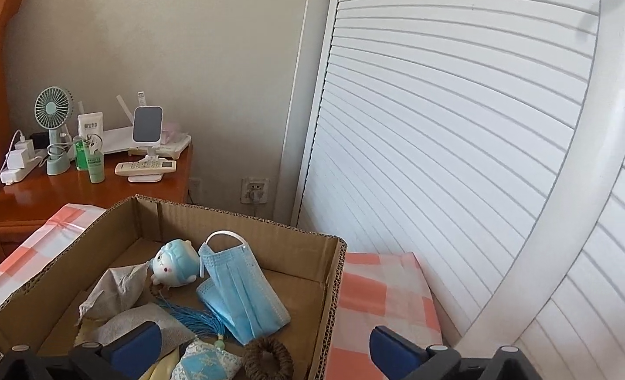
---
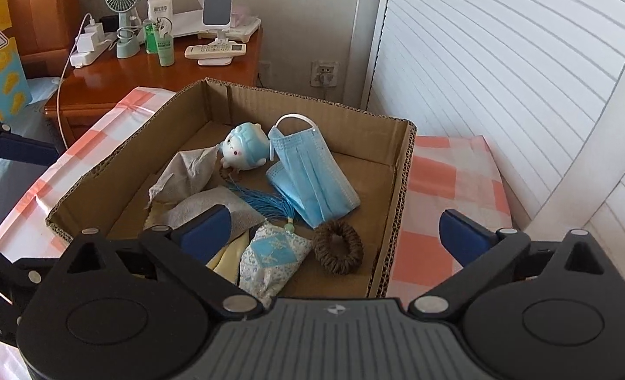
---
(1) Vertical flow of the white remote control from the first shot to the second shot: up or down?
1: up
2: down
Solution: 1: up
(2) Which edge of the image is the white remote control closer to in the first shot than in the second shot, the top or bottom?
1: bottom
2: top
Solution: 1: bottom
